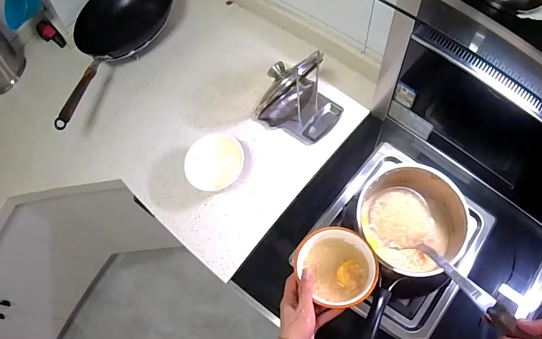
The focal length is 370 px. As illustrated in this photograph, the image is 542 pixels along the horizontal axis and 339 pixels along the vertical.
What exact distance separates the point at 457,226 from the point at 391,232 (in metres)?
0.175

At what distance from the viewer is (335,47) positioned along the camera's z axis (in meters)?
0.882

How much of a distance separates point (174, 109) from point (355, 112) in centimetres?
44.5

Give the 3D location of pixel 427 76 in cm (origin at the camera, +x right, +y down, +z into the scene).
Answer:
(37.9, -24.0, 84.1)

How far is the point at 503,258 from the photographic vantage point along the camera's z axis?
25.32 inches

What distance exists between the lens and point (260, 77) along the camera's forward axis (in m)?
0.909

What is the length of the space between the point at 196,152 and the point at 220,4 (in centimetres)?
56.2

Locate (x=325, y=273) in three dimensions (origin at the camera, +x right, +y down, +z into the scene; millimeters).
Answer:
(80, 159, 543)

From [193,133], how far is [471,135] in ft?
2.145

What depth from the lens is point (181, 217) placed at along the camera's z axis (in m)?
0.767

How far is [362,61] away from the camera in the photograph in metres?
0.842

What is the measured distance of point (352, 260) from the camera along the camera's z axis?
546 mm

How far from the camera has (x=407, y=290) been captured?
650mm

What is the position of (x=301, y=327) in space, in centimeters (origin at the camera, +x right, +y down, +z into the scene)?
(3.2, 21.2, 46.6)

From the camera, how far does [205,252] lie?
2.388 ft

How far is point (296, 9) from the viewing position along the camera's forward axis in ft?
2.992
